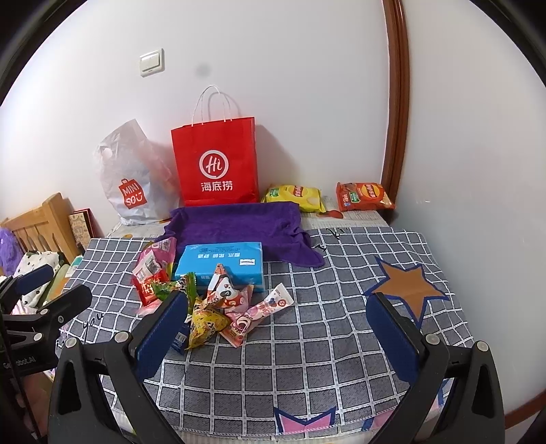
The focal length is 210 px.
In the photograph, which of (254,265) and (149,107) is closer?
(254,265)

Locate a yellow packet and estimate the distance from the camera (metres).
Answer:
(205, 321), 0.263 metres

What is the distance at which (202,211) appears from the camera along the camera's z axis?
0.584 m

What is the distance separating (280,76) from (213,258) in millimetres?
544

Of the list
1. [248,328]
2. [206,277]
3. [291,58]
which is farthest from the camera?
[291,58]

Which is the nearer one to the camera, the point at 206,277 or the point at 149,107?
the point at 206,277

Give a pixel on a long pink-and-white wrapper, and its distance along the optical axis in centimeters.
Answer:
[266, 307], 31.0 centimeters

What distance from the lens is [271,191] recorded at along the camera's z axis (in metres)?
0.632

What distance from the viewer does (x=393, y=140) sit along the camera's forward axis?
0.593 meters

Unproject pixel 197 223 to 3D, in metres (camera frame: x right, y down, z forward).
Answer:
(-0.226, -0.025, 0.565)

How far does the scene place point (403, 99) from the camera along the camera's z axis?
0.495m

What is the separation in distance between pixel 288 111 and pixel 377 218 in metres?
0.430

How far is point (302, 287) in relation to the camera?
378mm

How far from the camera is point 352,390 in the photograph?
20.8 cm

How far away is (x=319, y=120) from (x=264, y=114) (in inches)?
6.84

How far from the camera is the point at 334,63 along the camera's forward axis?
47.8 cm

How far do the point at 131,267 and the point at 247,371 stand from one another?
0.362 m

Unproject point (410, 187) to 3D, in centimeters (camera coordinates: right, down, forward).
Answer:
(44.5, -14.9, 58.8)

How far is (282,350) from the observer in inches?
10.55
